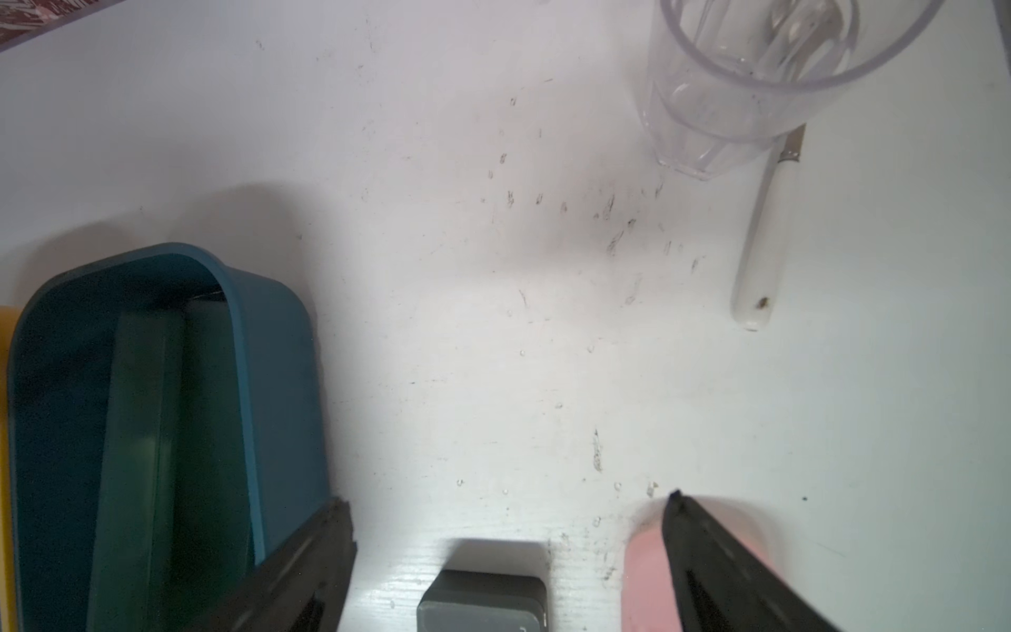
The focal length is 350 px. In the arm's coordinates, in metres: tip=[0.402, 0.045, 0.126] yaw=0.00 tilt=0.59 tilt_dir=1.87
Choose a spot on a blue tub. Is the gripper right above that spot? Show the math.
Blue tub: pixel (86, 330)
Going straight down, the gripper lands at: (545, 426)
Gap right in the image ~ -0.287 m
Gap up in the image ~ 0.050 m
Image right, in the arm's axes = (cos(yaw), sin(yaw)) = (cos(0.00), sin(0.00)) = (1.000, 0.000)
Image up, in the arm's axes = (-sin(yaw), cos(yaw)) = (0.000, 1.000)
Move = gap right * image right + gap up * image up = -0.287 * (1.000, 0.000) + 0.050 * (0.000, 1.000) = (-0.287, 0.050) m
Target = tip + move = (0.402, 0.045) + (-0.287, 0.050) = (0.115, 0.095) m
Distance to move = sqrt((-0.287)**2 + 0.050**2) = 0.291 m
Lined up (within 0.02 m)? 0.291 >= 0.02, so no
